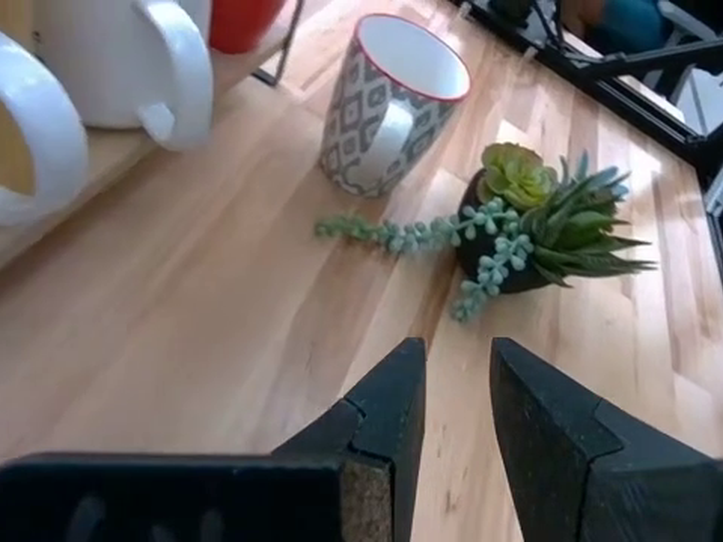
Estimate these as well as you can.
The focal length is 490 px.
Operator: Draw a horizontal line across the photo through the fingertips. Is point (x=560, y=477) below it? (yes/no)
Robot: yes
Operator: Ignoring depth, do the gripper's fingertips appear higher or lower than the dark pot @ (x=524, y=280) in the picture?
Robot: lower
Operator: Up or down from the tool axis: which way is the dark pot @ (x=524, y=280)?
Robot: down
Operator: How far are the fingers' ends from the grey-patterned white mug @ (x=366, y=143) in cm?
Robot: 23.5
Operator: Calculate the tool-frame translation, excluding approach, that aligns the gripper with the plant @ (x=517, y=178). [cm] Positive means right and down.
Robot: [5.8, -0.2]
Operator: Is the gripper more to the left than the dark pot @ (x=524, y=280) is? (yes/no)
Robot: yes
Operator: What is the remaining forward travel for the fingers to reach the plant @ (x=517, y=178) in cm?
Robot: 25.1
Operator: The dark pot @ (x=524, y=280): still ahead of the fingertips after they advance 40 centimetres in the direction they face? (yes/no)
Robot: no
